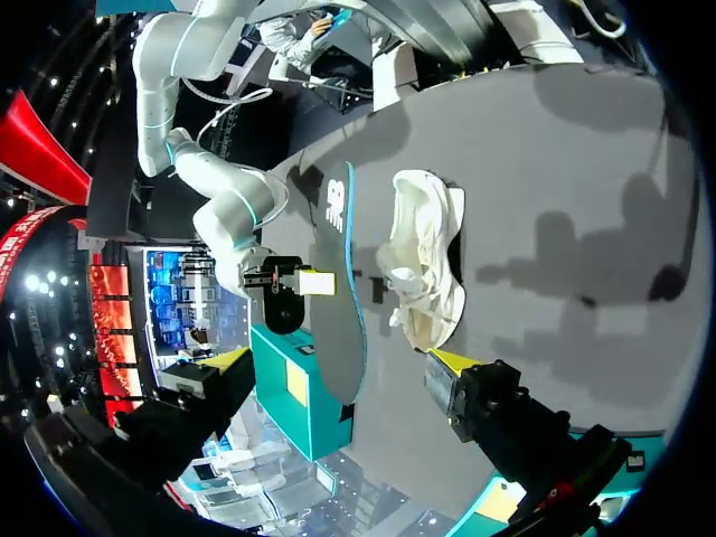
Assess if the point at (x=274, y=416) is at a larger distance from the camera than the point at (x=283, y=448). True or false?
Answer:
false
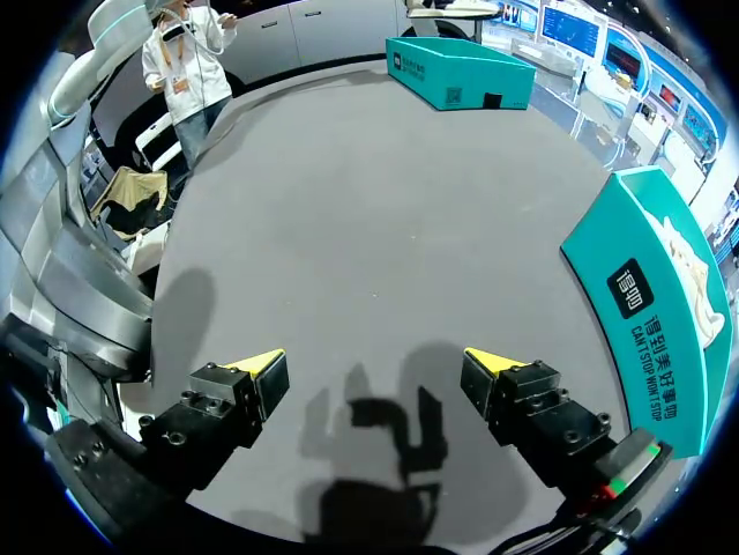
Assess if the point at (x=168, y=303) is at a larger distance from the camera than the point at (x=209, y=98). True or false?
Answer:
false
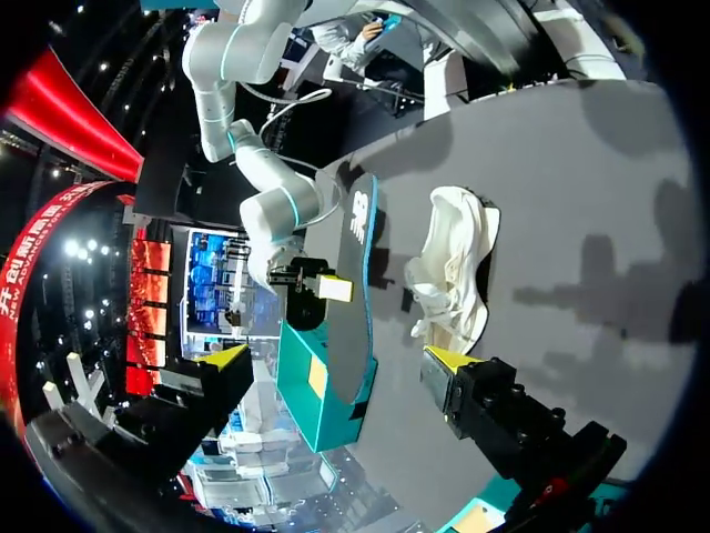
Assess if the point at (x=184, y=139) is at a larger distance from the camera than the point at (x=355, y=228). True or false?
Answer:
true
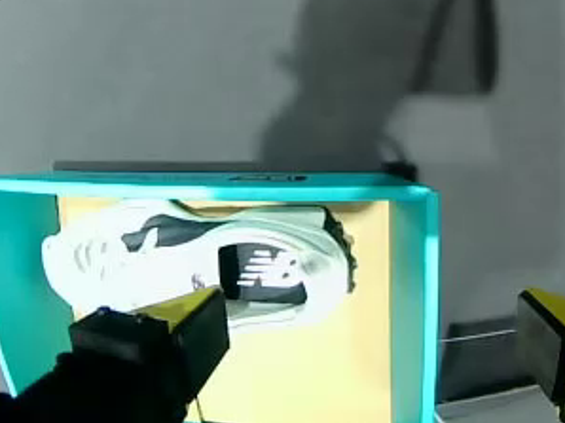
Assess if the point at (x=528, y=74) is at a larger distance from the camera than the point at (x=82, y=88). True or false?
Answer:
false
